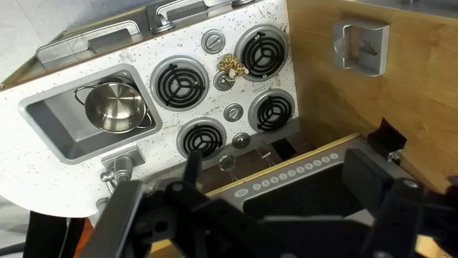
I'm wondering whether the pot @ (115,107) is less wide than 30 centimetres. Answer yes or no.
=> Yes
